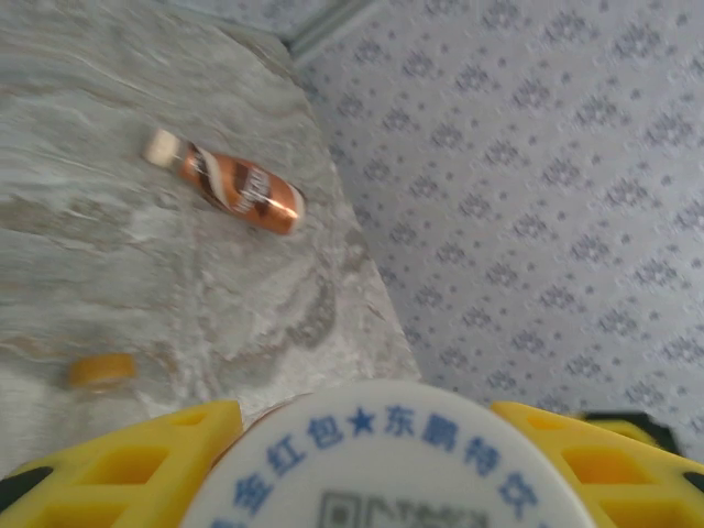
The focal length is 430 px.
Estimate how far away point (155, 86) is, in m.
0.44
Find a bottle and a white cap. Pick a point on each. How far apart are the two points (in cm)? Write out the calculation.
Bottle: at (243, 189), depth ≈ 42.7 cm
White cap: at (162, 147), depth ≈ 38.8 cm
Offset across the image ≈ 7.1 cm
Depth offset = 42.7 − 38.8 = 3.9 cm
Total distance = √(offset across the image² + depth offset²) = √(7.1² + 3.9²) = 8.1 cm
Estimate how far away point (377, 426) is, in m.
0.06
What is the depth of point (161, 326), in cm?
36.6
